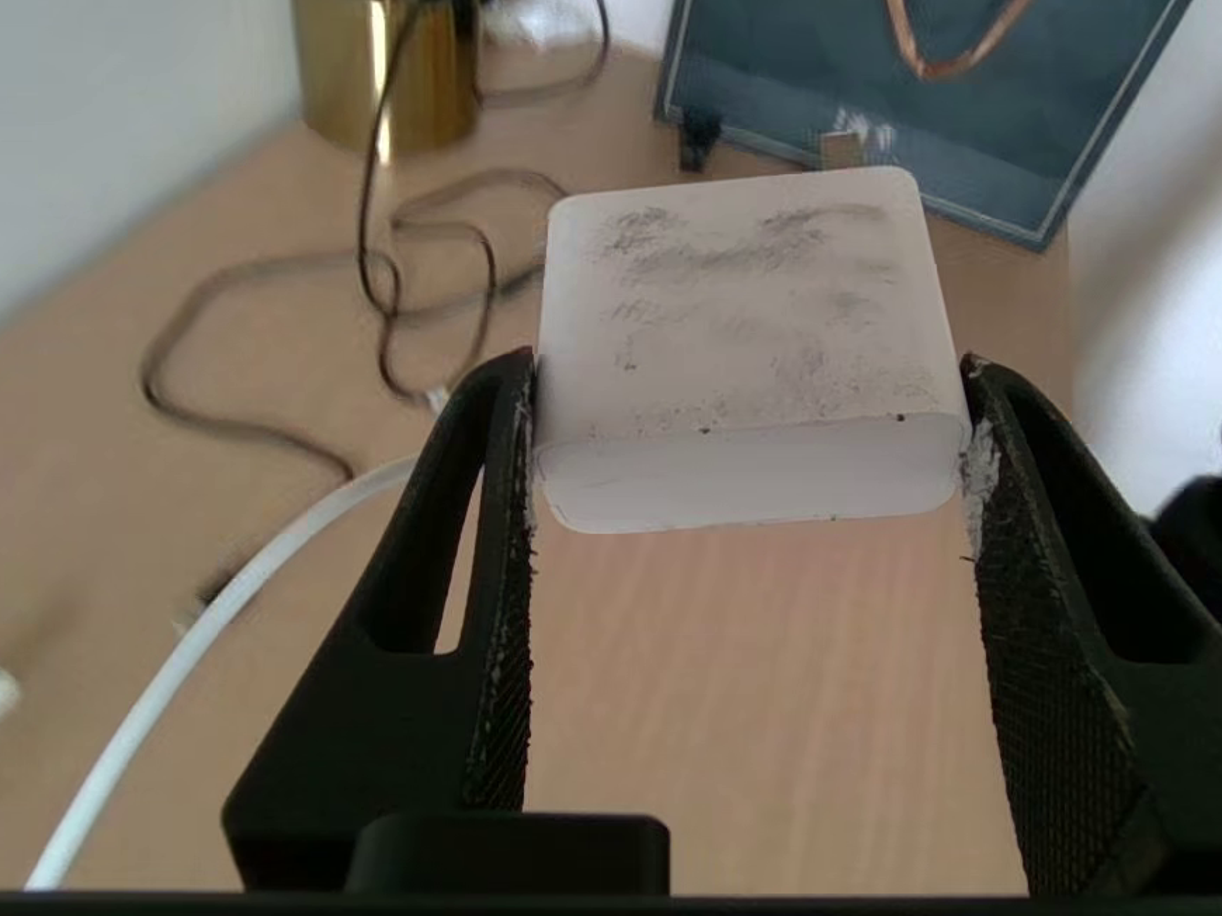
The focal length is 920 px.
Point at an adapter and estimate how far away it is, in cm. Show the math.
Pixel: (743, 353)
Opposite edges: (538, 364), (952, 336)
Size in the image = √((952 - 538)² + (364 - 336)²) = 415 px
True size ≈ 5.7 cm
Depth = focal length · true size / size in the image = 920 · 5.7 / 415 = 12.6 cm
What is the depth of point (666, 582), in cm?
43.7
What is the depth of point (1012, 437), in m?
0.11
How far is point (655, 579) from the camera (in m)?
0.44
